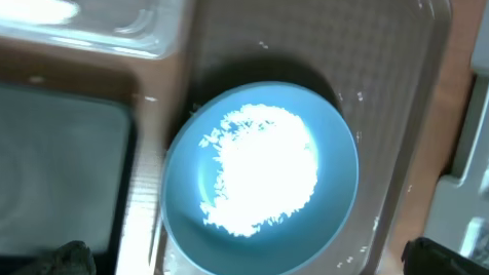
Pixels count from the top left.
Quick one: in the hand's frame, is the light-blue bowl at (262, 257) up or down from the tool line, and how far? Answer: 21.1 centimeters down
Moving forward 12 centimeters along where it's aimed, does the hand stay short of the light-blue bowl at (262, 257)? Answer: yes
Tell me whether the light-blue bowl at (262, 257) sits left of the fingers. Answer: no
